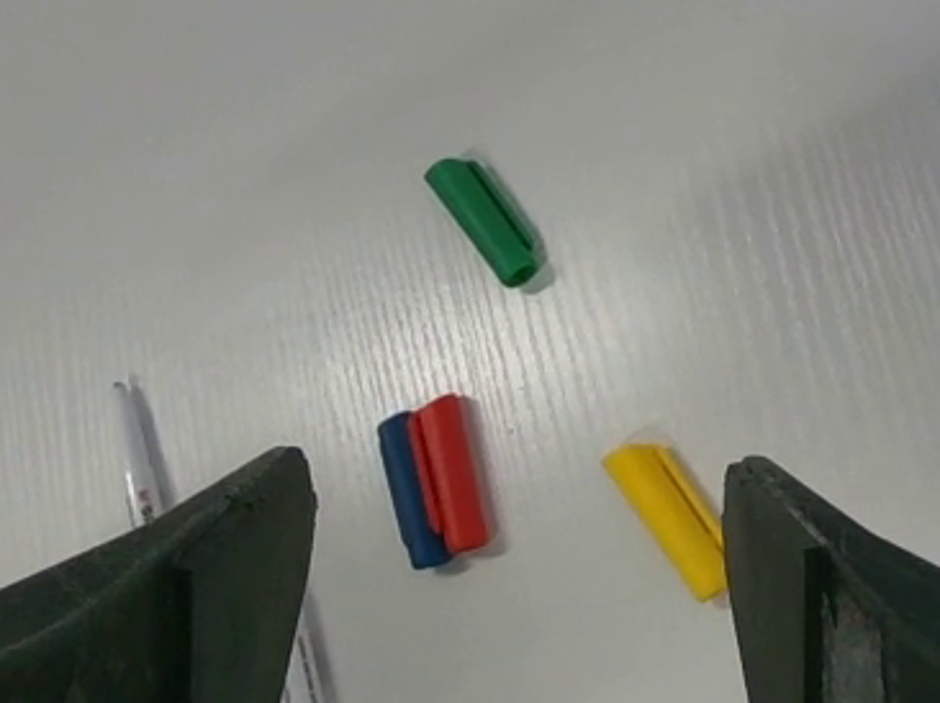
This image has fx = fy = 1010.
### After the yellow cap seen at (x=648, y=475) and the blue cap seen at (x=425, y=547) trade places, the blue cap seen at (x=425, y=547) ends up on which side of where it started in the image, right or left?
Right

### If you pull the yellow cap seen at (x=648, y=475) toward the centre of the photo, on which side of it are you, left or right?
Left

### If paint floods the photo upward from the bottom, does the green cap seen at (x=471, y=193) stay clear of it longer than the yellow cap seen at (x=648, y=475)?
Yes

